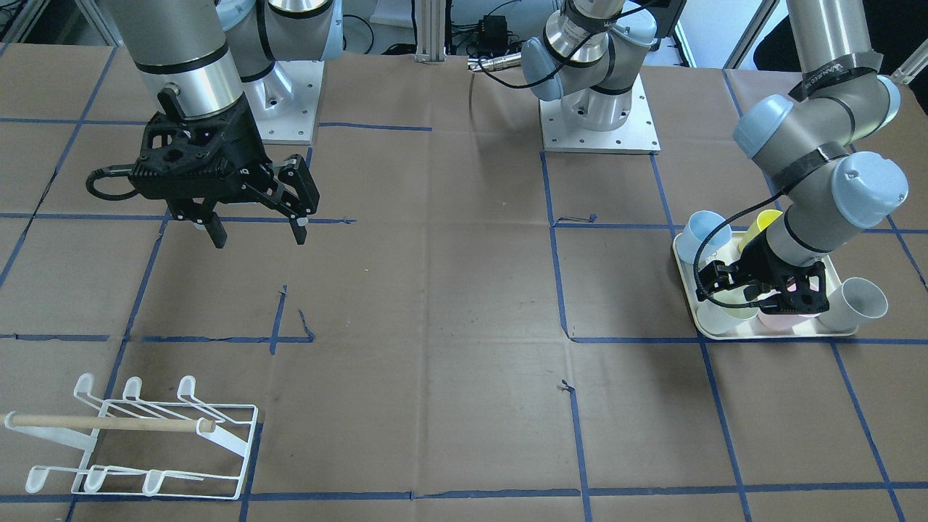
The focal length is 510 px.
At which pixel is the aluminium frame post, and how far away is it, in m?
(431, 14), 1.088 m
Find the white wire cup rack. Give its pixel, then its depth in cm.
(183, 446), 74.7 cm
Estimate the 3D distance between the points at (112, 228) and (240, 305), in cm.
31.1
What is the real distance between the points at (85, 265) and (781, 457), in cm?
120.9
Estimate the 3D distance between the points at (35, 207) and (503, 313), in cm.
89.5
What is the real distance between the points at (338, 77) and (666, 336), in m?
0.893
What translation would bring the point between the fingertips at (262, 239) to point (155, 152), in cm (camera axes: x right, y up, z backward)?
-1.8, 6.2, 17.0
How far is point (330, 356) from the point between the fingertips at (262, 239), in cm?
31.0
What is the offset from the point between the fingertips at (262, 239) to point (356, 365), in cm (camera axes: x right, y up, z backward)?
5.4, -19.4, -24.9
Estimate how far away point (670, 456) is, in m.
0.778
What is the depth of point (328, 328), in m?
0.859
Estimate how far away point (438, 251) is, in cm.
94.3
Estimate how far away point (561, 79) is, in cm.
90.4
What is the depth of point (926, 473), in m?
0.784
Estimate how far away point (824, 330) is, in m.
0.895
